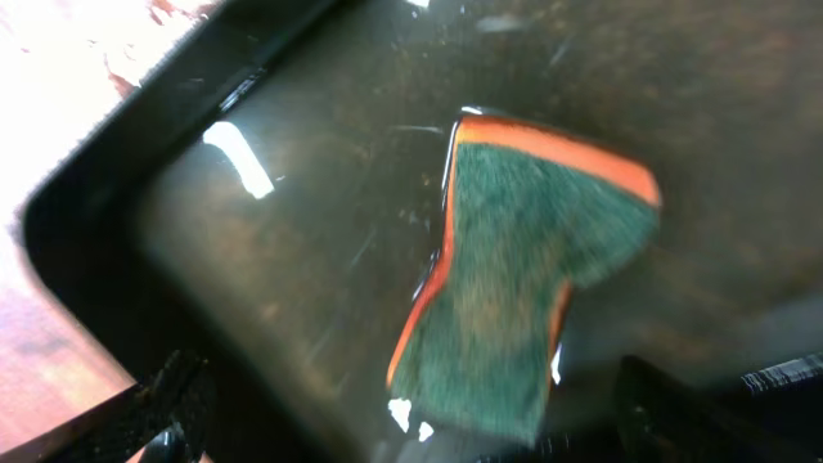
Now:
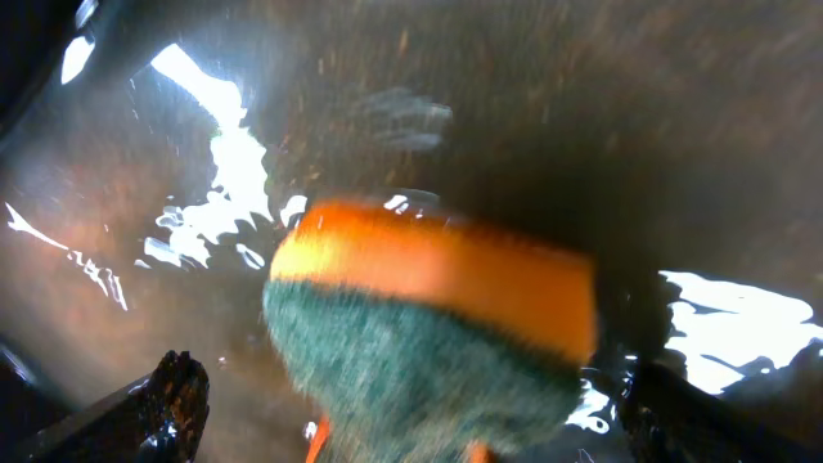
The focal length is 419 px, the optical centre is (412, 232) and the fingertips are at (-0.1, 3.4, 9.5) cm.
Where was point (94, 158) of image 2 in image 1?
[294, 110]
